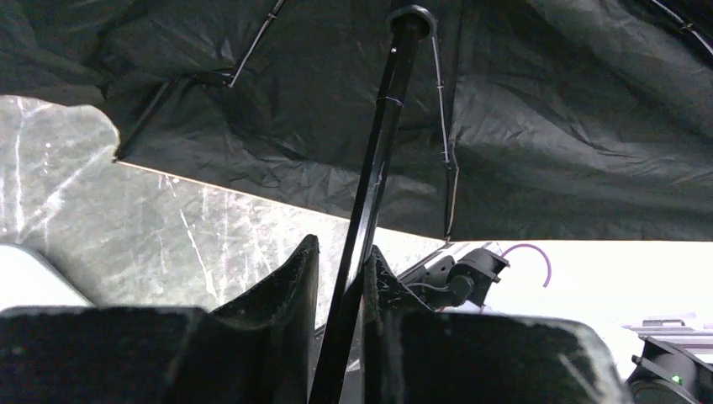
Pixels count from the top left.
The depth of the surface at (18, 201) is 35.2 cm.
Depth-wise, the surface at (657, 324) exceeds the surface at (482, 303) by 15.4 cm.
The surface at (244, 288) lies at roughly 46.7 cm from the camera.
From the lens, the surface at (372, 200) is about 13.0 cm away.
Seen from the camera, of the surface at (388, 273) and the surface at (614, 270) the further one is the surface at (614, 270).
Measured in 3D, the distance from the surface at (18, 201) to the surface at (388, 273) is 41.9 cm.
